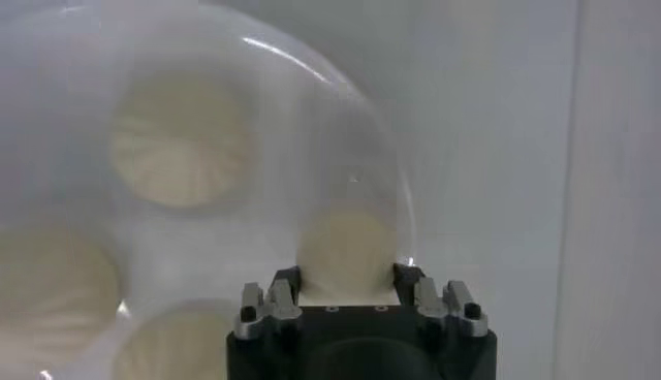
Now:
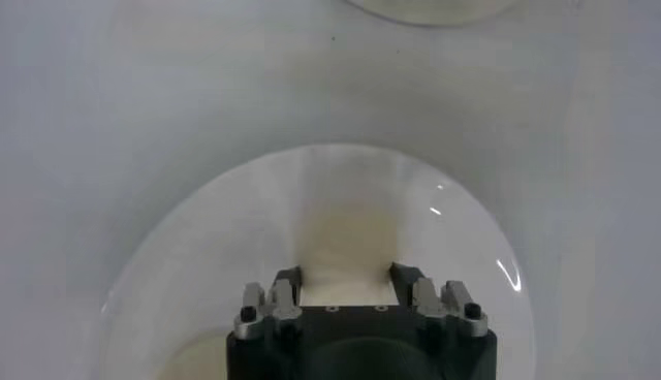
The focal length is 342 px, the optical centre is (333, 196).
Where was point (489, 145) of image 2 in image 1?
[367, 28]
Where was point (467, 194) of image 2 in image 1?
[335, 70]
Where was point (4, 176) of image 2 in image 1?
out of view
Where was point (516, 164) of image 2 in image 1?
[399, 52]
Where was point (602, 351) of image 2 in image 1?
[493, 250]
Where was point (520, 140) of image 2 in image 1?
[401, 26]
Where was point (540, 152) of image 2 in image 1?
[424, 40]
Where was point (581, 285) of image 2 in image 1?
[472, 183]
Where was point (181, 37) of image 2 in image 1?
out of view
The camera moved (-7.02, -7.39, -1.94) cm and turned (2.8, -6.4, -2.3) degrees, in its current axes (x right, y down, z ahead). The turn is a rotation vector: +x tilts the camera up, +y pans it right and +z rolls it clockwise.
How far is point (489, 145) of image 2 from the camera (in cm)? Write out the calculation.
Same point in image 1: (367, 28)
Lens distortion: small
With the camera's turn undone = (367, 28) rotated by (-2.8, 6.4, 2.3) degrees = (411, 48)
Parallax in y = 48 - 145 = -97 px
Pixels from centre = 48 - 196 = -148 px
Depth = (focal length * move down - pixels from centre * move ahead) / parallax = (342 * (-7.39) - (-148) * (-1.94)) / (-97) = (-2527.38 - 287.12) / (-97) = -2814.5 / (-97) = 29.0 cm
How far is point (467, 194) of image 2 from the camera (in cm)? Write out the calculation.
Same point in image 1: (335, 70)
Lens distortion: small
With the camera's turn undone = (335, 70) rotated by (-2.8, 6.4, 2.3) degrees = (378, 89)
Parallax in y = 89 - 194 = -105 px
Pixels from centre = 89 - 196 = -107 px
Depth = (focal length * move down - pixels from centre * move ahead) / parallax = (342 * (-7.39) - (-107) * (-1.94)) / (-105) = (-2527.38 - 207.58) / (-105) = -2734.96 / (-105) = 26.0 cm
